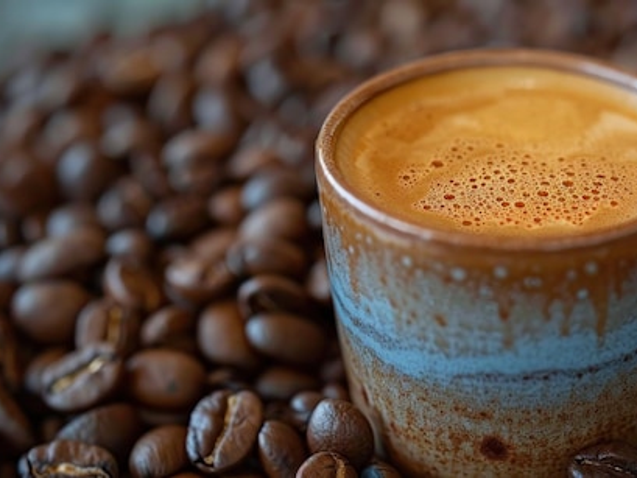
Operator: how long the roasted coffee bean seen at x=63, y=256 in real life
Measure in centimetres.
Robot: 1.4 cm
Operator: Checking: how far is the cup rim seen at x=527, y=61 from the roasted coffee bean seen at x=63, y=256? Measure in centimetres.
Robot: 7.8 cm
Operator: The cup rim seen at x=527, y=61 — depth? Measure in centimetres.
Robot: 19.7 cm
